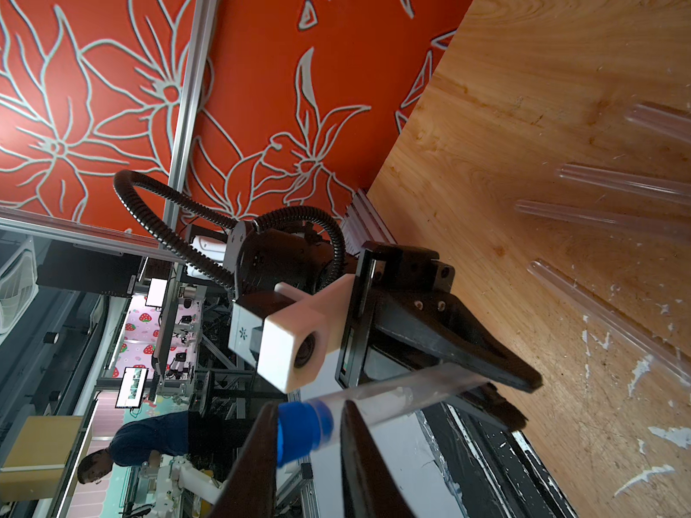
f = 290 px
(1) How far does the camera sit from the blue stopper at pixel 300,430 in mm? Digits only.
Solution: 84
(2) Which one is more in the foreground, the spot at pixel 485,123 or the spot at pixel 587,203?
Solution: spot at pixel 587,203
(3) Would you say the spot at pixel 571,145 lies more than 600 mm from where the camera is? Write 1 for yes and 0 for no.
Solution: 0
